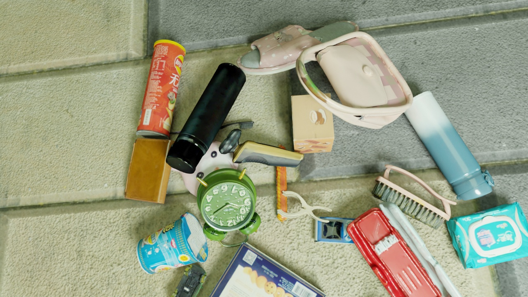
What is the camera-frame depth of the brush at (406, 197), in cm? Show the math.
Edges: (378, 176), (450, 217)
Physical size parallel to the image plane ~ 15.5 cm
Apparent size = sqrt((450 - 378)**2 + (217 - 176)**2) = 83 px
Focal length ~ 380 px
Depth = focal length * physical size / apparent size = 380 * 15.5 / 83 = 71.0 cm
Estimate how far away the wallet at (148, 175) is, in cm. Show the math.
Edges: (154, 138), (144, 201)
Physical size parallel to the image plane ~ 13.2 cm
Apparent size = sqrt((154 - 144)**2 + (201 - 138)**2) = 64 px
Depth = focal length * physical size / apparent size = 380 * 13.2 / 64 = 78.4 cm
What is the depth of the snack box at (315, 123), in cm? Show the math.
Edges: (308, 94), (307, 153)
Physical size parallel to the image plane ~ 11.7 cm
Apparent size = sqrt((308 - 307)**2 + (153 - 94)**2) = 59 px
Depth = focal length * physical size / apparent size = 380 * 11.7 / 59 = 75.4 cm
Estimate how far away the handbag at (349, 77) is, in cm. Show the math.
Edges: (318, 44), (381, 128)
Physical size parallel to the image plane ~ 19.7 cm
Apparent size = sqrt((381 - 318)**2 + (128 - 44)**2) = 105 px
Depth = focal length * physical size / apparent size = 380 * 19.7 / 105 = 71.3 cm
